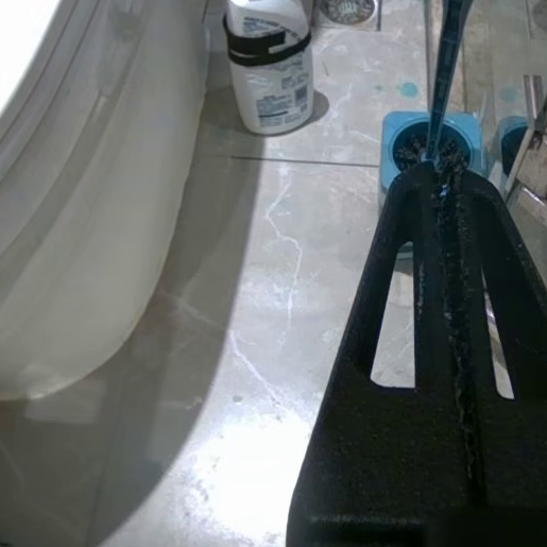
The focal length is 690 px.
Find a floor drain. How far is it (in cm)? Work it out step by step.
Position in the image: (349, 4)
Edge pixels: (317, 2), (377, 6)
Size in the image = √((377 - 317)² + (6 - 2)²) = 60 px
Physical size ≈ 7.7 cm
Distance = focal length × physical size / size in the image = 690 × 7.7 / 60 = 88.5 cm
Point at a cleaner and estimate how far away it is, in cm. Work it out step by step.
Position in the image: (265, 15)
Edge pixels: (227, 41), (309, 31)
Size in the image = √((309 - 227)² + (41 - 31)²) = 83 px
Physical size ≈ 8.2 cm
Distance = focal length × physical size / size in the image = 690 × 8.2 / 83 = 68.2 cm
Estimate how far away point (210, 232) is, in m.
0.713
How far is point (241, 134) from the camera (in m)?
0.779
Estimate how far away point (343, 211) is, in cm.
72.3
